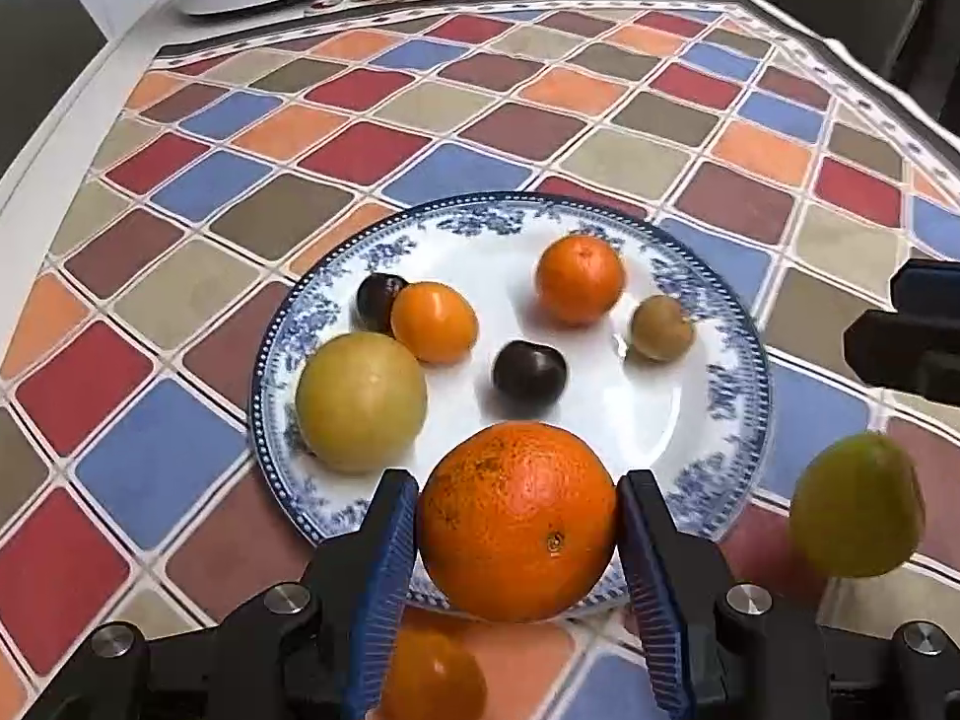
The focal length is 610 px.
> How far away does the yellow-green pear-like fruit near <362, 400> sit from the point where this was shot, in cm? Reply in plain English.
The range from the camera to the yellow-green pear-like fruit near <362, 400> is 19.9 cm.
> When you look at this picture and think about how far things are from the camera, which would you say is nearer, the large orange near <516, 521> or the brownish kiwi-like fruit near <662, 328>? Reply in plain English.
Checking the large orange near <516, 521> against the brownish kiwi-like fruit near <662, 328>, the one with less depth is the large orange.
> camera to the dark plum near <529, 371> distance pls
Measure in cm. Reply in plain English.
The distance from the camera to the dark plum near <529, 371> is 23.0 cm.
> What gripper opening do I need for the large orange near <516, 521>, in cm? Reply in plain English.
Side to side, the width of the large orange near <516, 521> is about 3.7 cm.
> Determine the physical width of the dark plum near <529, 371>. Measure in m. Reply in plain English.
The real-world width of the dark plum near <529, 371> is close to 0.028 m.
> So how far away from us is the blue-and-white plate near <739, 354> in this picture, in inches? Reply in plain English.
Measured from the camera, the blue-and-white plate near <739, 354> is 9.9 in away.
